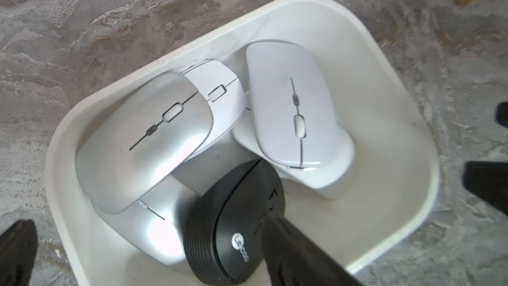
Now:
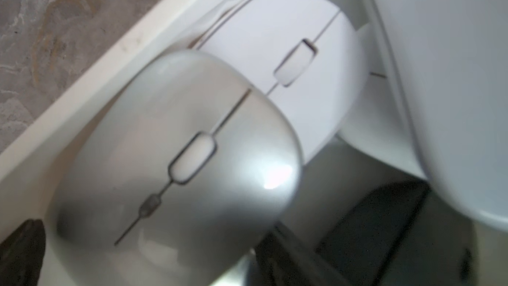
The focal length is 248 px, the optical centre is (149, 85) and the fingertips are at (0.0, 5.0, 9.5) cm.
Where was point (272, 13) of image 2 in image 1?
[210, 71]
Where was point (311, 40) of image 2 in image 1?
[224, 85]
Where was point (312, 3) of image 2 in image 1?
[227, 71]
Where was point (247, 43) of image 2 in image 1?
[199, 80]
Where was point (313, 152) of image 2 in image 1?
[219, 134]
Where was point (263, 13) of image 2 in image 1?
[206, 70]
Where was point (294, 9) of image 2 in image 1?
[220, 72]
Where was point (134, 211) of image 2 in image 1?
[144, 132]
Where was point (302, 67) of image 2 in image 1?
[219, 95]
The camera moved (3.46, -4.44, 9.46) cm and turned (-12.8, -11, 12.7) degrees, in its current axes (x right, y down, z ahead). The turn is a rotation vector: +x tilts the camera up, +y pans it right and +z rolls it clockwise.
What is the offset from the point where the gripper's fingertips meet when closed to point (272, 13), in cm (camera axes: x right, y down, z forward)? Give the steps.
In image 1: (210, 71)
Lens distortion: small, but non-square pixels can throw off triangulation
Estimated depth ≈ 8.9 cm
Right of the camera ≈ 4.4 cm
Down from the camera ≈ -2.4 cm
From the fingertips = (right, down, depth) - fingertips = (4.4, -2.4, 8.9) - (0.0, 5.0, 9.5) = (4.4, -7.4, -0.6) cm
Between the fingers? no
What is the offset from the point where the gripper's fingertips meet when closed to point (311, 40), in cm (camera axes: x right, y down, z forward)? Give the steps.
In image 1: (224, 85)
Lens distortion: small
Corrected for the turn = (224, 85) rotated by (12.8, 11, -12.7) degrees = (275, 2)
Parallax in y = 2 - 40 = -38 px
Pixels from centre = 2 - 85 = -83 px
Depth = (focal length · move down - pixels from centre · move ahead) / parallax = (248 · (-4.44) - (-83) · 9.46) / (-38) = (-1101.12 - (-785.18)) / (-38) = -315.94 / (-38) = 8.3 cm
Right of the camera = (x - centre x) · depth / focal length = (311 - 149) · 8.3 / 248 = 5.4 cm
Down from the camera = (y - centre y) · depth / focal length = (40 - 85) · 8.3 / 248 = -1.5 cm
From the fingertips = (right, down, depth) - fingertips = (5.4, -1.5, 8.3) - (0.0, 5.0, 9.5) = (5.4, -6.5, -1.2) cm
Between the fingers? no
